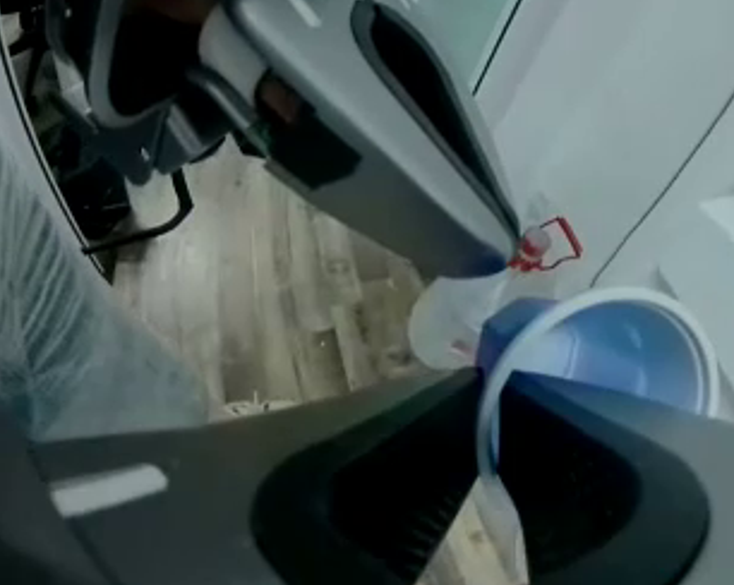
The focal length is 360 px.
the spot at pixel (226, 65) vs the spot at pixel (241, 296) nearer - the spot at pixel (226, 65)
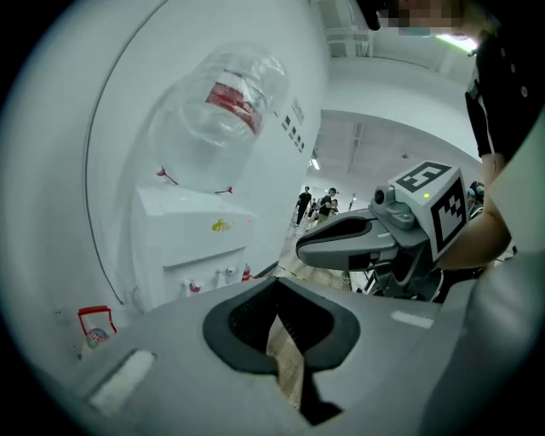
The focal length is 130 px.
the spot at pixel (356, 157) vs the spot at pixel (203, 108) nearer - the spot at pixel (203, 108)
